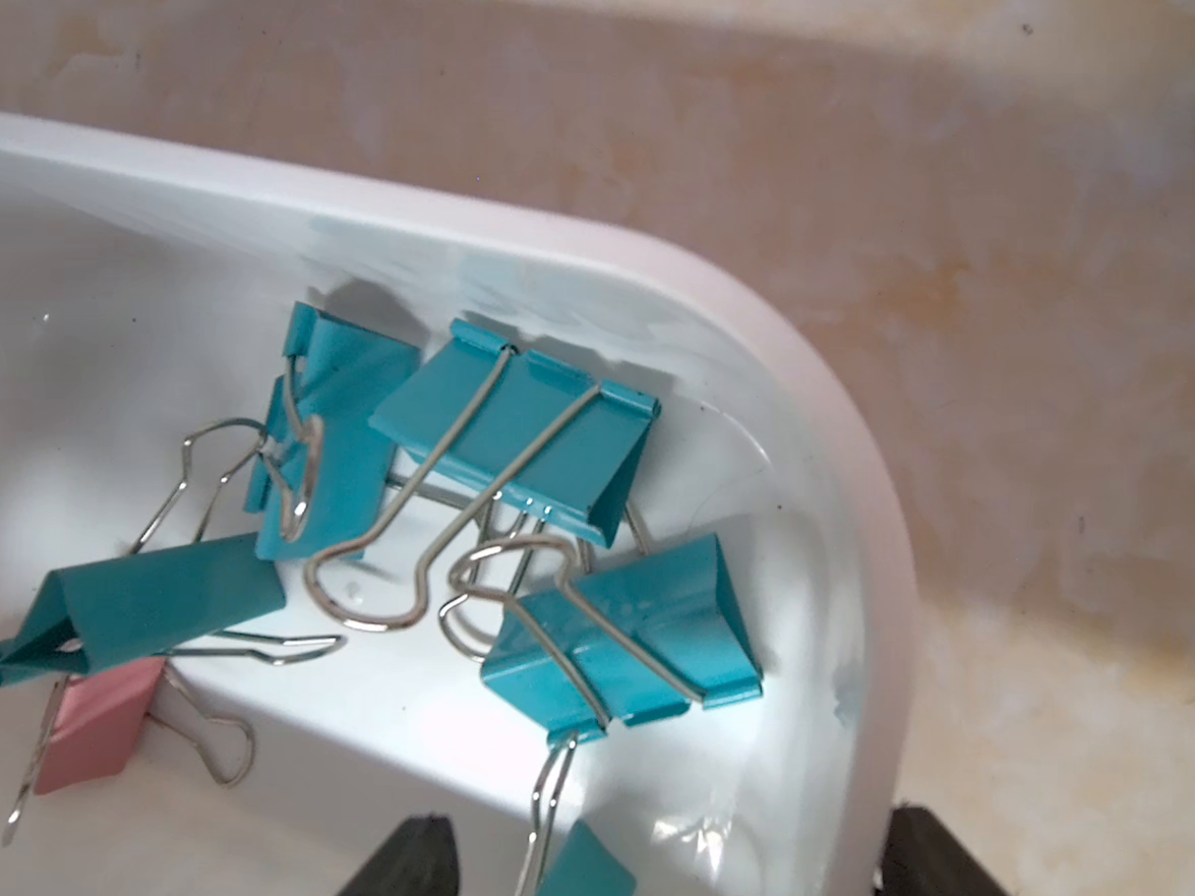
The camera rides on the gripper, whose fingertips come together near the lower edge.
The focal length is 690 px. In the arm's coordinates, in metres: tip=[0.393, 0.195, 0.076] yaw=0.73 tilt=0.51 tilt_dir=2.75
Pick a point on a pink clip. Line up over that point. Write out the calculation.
Pink clip: pixel (105, 706)
Going straight down, the gripper lands at: (720, 713)
Offset right in the picture ≈ -0.171 m
Offset up in the picture ≈ -0.009 m
Picture right, in the arm's axes = (cos(yaw), sin(yaw)) = (cos(0.73), sin(0.73)) = (0.745, 0.667)
Picture up, in the arm's axes = (-sin(yaw), cos(yaw)) = (-0.667, 0.745)
Move = offset right × picture right + offset up × picture up = -0.171 × (0.745, 0.667) + (-0.009) × (-0.667, 0.745) = (-0.121, -0.121) m
Target = tip + move = (0.393, 0.195) + (-0.121, -0.121) = (0.272, 0.074) m
Distance to move = √((-0.121)² + (-0.121)²) = 0.171 m
Lined up already (within 0.02 m)? 0.171 ≥ 0.02, so no
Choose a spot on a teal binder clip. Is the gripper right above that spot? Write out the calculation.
Teal binder clip: pixel (634, 643)
Going straight down, the gripper lands at: (720, 713)
Offset right in the picture ≈ -0.016 m
Offset up in the picture ≈ 0.018 m
Picture right, in the arm's axes = (cos(yaw), sin(yaw)) = (cos(0.73), sin(0.73)) = (0.745, 0.667)
Picture up, in the arm's axes = (-sin(yaw), cos(yaw)) = (-0.667, 0.745)
Move = offset right × picture right + offset up × picture up = -0.016 × (0.745, 0.667) + 0.018 × (-0.667, 0.745) = (-0.024, 0.003) m
Target = tip + move = (0.393, 0.195) + (-0.024, 0.003) = (0.369, 0.198) m
Distance to move = √((-0.024)² + 0.003²) = 0.024 m
Lined up (within 0.02 m)? 0.024 ≥ 0.02, so no
